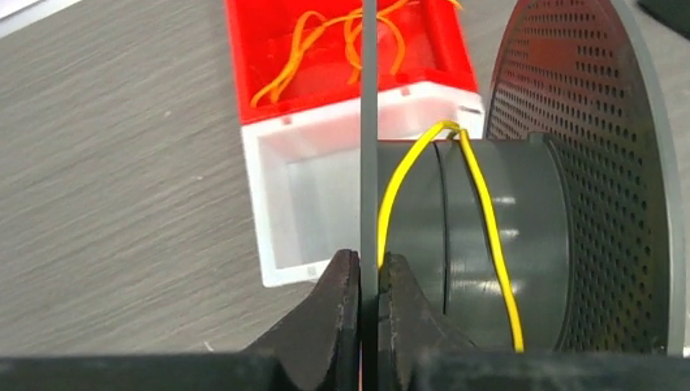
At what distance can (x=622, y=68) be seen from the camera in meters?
0.129

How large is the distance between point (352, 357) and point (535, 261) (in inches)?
3.24

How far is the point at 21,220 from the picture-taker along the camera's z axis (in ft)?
1.753

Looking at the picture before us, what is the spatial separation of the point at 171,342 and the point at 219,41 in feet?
0.899

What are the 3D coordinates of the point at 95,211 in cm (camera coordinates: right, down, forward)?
(-22.4, 1.5, 52.0)

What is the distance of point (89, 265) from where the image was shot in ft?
1.674

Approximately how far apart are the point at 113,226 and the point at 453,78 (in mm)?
324

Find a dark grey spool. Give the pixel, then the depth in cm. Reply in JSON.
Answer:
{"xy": [593, 153], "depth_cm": 14.3}

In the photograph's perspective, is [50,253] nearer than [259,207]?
No

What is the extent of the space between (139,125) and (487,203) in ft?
1.467

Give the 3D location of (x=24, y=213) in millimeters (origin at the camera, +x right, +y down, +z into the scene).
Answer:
(-296, 16, 535)

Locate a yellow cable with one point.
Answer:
[488,218]

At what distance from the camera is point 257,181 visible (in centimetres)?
41.0

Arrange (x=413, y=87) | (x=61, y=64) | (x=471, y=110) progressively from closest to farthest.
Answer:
(x=413, y=87) → (x=471, y=110) → (x=61, y=64)

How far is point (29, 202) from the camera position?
0.537 metres

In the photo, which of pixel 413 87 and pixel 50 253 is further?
pixel 50 253

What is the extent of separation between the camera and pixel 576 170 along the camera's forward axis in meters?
0.151

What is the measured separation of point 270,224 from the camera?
405 mm

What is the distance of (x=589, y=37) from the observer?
14.7 cm
